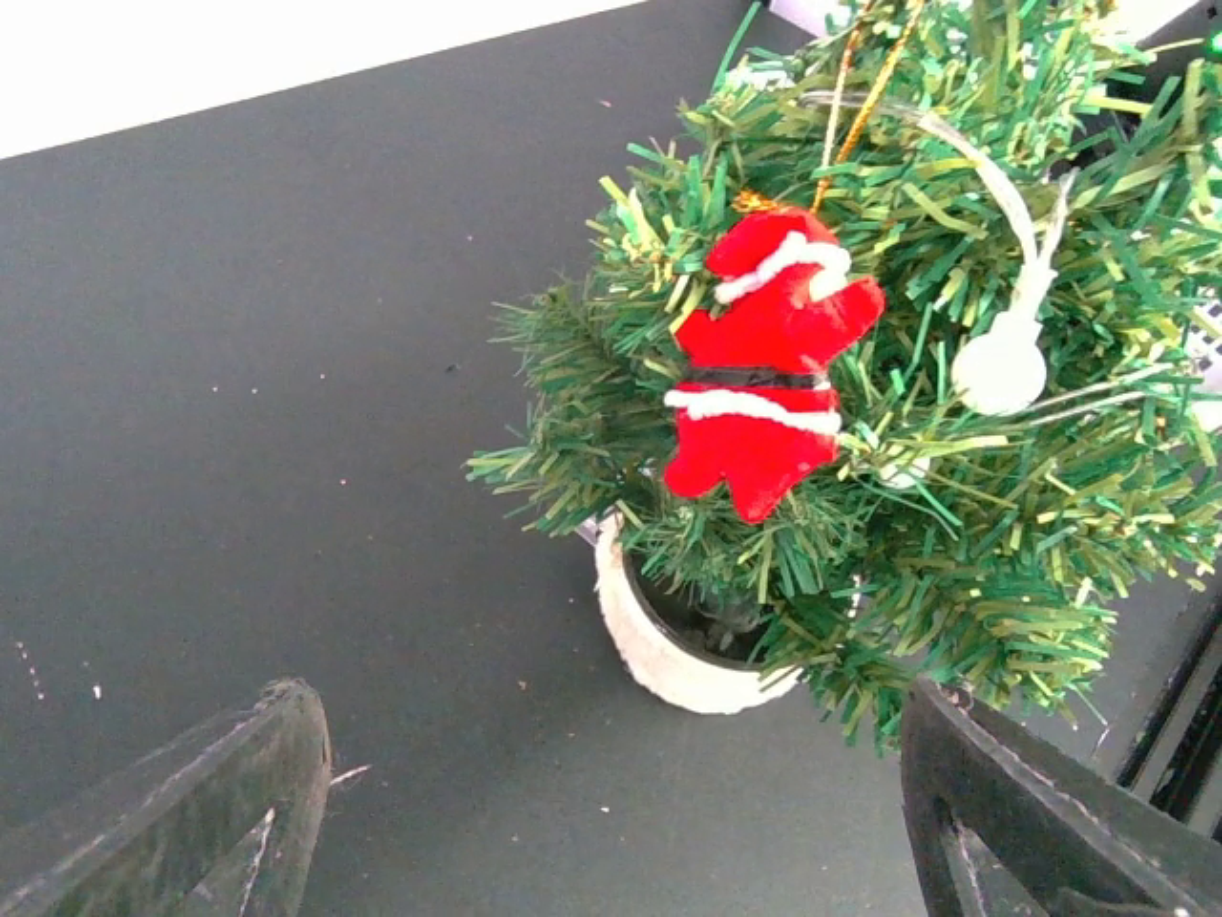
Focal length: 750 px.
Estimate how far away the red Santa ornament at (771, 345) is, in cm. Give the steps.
True size ≈ 5.0 cm
Edge pixels: (727, 483), (813, 216)
Size in pixels = √((813 − 727)² + (483 − 216)²) = 281 px
Distance = focal length × true size ÷ size in pixels = 750 × 5.0 ÷ 281 = 13.3 cm
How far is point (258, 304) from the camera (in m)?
0.446
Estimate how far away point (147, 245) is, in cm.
46.2
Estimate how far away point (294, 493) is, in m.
0.374
